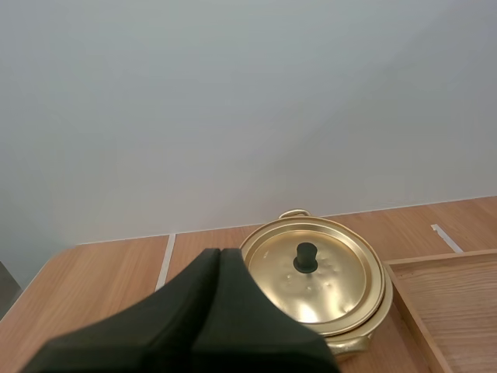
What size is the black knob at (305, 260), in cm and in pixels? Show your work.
Real span ≈ 3.3 cm
Edge pixels: (305, 242), (305, 273)
Apparent span = 273 − 242 = 31 px
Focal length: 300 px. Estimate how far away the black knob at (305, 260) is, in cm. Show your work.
Depth = focal length × real span ÷ apparent span = 300 × 3.3 ÷ 31 = 31.9 cm
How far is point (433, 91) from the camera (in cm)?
45.0
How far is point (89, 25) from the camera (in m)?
0.383
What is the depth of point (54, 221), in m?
0.529
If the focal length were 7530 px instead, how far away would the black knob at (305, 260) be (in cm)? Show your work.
Depth = focal length × real span ÷ apparent span = 7530 × 3.3 ÷ 31 = 801.6 cm
